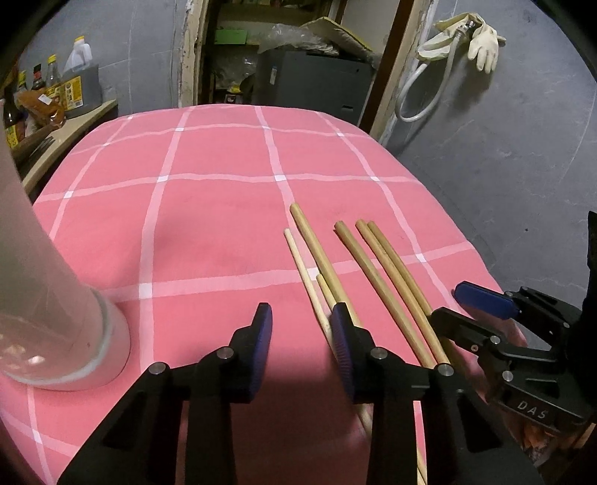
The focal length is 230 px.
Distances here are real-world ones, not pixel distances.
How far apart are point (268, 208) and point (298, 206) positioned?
0.025 meters

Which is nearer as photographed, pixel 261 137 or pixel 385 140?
pixel 261 137

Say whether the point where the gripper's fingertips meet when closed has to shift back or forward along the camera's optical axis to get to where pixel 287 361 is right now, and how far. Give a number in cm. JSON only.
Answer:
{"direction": "back", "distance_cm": 2.1}

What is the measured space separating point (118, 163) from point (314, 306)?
0.760ft

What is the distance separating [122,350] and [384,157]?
34.0 centimetres

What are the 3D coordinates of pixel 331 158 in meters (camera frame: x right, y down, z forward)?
(0.036, -0.106, 0.244)

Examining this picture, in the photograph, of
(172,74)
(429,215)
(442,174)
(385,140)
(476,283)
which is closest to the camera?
(476,283)

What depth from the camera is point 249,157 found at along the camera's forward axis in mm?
213

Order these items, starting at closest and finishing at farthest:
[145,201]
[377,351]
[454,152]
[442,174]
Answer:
1. [377,351]
2. [145,201]
3. [454,152]
4. [442,174]

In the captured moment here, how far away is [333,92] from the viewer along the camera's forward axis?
0.937 m

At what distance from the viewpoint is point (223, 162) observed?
19.9 cm

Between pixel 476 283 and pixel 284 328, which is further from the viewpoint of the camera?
pixel 476 283

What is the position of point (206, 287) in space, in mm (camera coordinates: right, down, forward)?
(-54, 21, 125)

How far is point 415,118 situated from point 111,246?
0.908 metres

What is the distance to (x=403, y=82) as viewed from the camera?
591 millimetres

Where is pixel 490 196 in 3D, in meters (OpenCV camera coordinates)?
(0.588, -0.172, 0.509)

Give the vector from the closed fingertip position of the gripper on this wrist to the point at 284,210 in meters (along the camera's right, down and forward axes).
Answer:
(-0.012, -0.067, 0.048)

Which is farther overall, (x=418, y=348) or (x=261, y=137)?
(x=261, y=137)

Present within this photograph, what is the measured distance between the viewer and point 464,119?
0.524 meters

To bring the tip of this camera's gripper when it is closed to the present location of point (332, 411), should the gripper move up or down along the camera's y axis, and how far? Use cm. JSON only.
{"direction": "down", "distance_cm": 4.7}

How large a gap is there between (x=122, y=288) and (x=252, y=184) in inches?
5.20

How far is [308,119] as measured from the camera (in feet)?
1.020

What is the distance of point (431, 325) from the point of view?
0.435ft

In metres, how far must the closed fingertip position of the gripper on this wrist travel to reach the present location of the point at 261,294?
0.024

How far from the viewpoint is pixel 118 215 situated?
0.134 meters

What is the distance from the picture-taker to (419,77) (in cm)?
57.4

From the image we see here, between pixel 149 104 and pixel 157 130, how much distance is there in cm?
46.7
